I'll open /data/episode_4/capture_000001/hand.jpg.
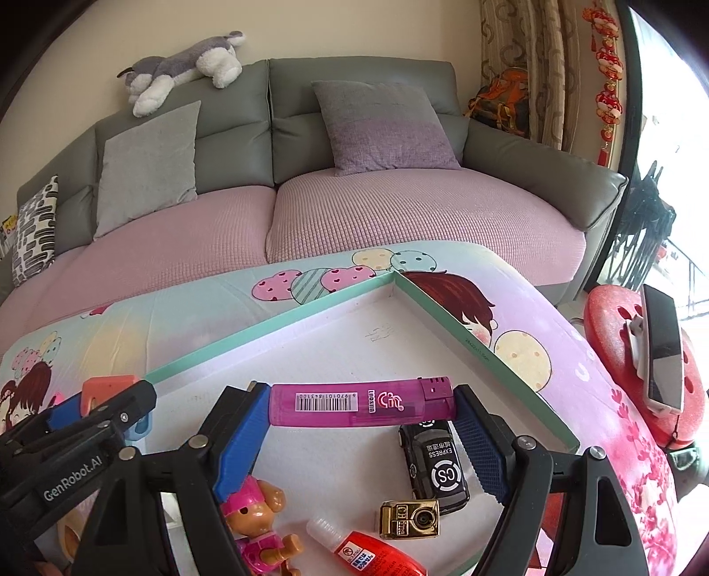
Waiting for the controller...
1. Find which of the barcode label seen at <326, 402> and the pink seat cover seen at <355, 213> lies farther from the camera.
the pink seat cover
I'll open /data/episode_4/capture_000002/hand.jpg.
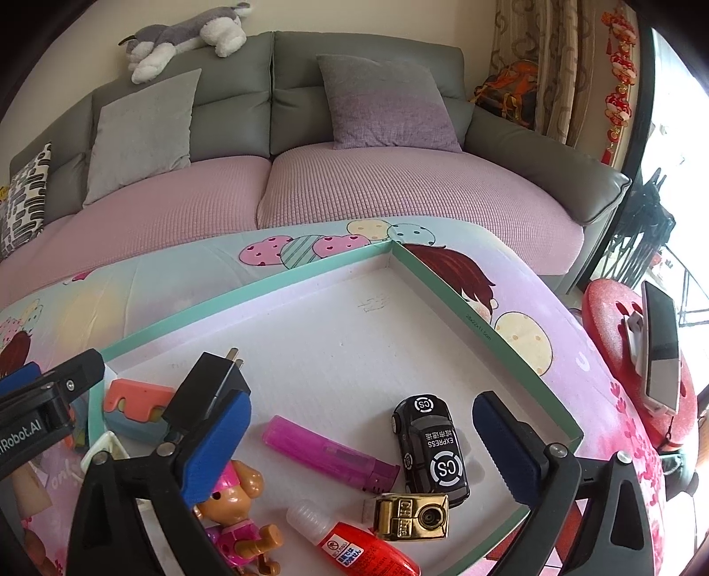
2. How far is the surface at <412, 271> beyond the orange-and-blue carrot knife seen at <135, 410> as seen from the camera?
approx. 0.108 metres
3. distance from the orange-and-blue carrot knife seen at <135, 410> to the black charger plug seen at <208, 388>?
approx. 0.073 metres
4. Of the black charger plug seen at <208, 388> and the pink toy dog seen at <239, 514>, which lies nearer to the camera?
the pink toy dog
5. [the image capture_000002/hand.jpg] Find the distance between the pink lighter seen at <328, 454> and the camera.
approx. 0.137 metres
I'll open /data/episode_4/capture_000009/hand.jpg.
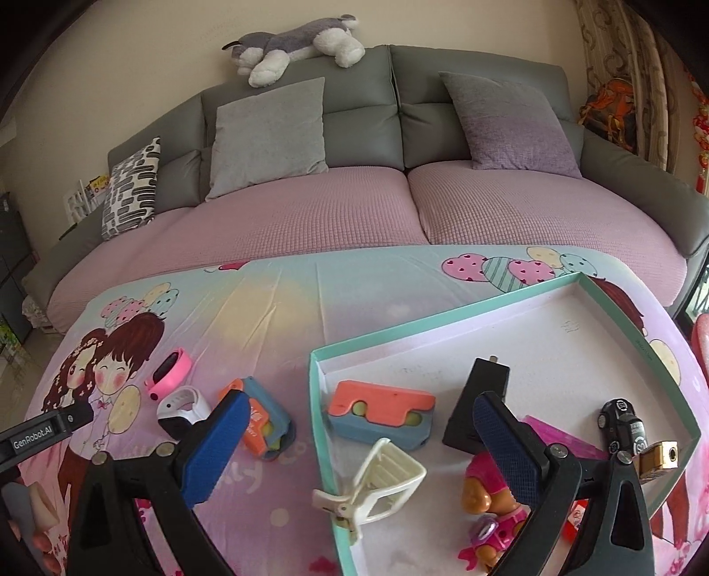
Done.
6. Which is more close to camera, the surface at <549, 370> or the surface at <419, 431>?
the surface at <419, 431>
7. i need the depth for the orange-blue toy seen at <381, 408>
approx. 0.172 metres
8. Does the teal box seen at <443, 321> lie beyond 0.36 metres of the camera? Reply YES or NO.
NO
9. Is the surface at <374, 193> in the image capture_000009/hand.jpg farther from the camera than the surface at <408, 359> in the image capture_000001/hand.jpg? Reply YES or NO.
YES
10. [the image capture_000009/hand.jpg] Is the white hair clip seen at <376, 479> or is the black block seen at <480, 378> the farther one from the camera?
the black block
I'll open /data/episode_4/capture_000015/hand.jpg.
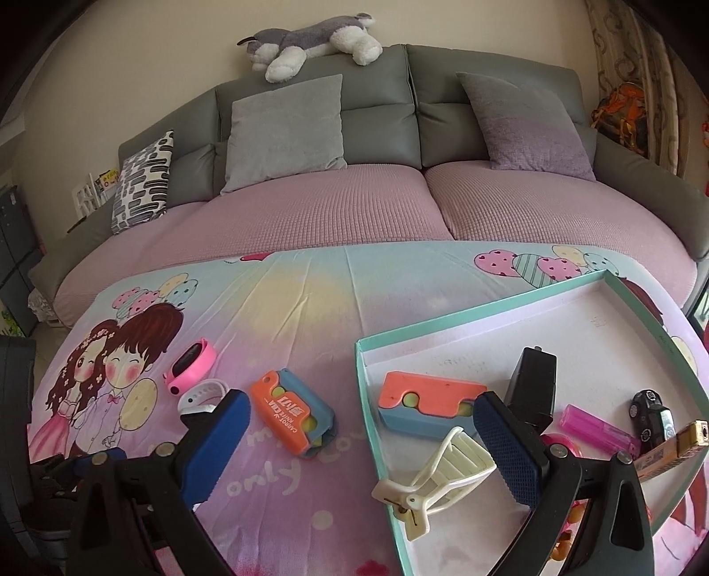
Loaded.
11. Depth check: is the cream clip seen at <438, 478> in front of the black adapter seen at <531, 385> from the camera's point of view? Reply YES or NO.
YES
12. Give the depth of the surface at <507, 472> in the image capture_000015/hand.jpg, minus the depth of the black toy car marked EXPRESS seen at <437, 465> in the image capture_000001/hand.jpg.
-0.061 metres
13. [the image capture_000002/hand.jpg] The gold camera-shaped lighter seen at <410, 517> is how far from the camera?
approx. 0.062 metres
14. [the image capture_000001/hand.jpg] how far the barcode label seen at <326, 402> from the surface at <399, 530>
approx. 0.060 metres
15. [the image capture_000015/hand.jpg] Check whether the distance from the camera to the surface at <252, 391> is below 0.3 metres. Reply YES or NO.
YES
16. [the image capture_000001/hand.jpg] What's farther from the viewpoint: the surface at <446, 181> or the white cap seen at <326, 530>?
the surface at <446, 181>
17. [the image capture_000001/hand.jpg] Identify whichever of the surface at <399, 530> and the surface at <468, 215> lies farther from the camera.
the surface at <468, 215>
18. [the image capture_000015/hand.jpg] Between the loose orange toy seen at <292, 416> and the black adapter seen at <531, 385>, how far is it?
approx. 0.155 metres
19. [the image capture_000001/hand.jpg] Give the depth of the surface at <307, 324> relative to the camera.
approx. 0.246 metres
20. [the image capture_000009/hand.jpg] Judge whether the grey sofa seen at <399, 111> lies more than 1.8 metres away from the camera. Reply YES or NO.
NO
